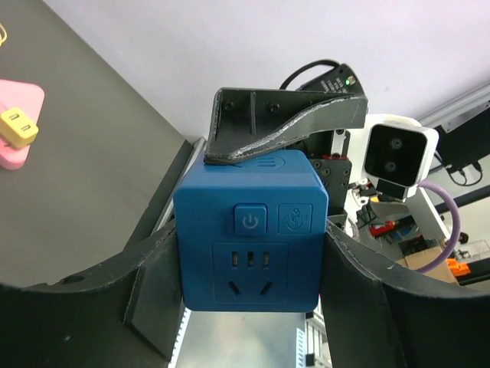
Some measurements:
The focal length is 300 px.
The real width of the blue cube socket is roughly 58 mm.
